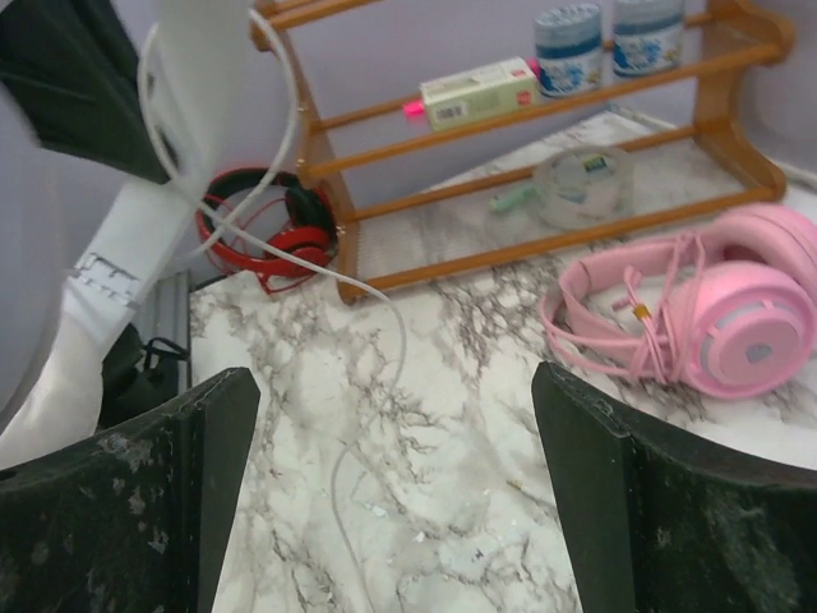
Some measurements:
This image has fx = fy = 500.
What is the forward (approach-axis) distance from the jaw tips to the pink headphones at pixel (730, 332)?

About 12.6 cm along the axis.

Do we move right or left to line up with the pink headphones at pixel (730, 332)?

Right for the pink headphones at pixel (730, 332).

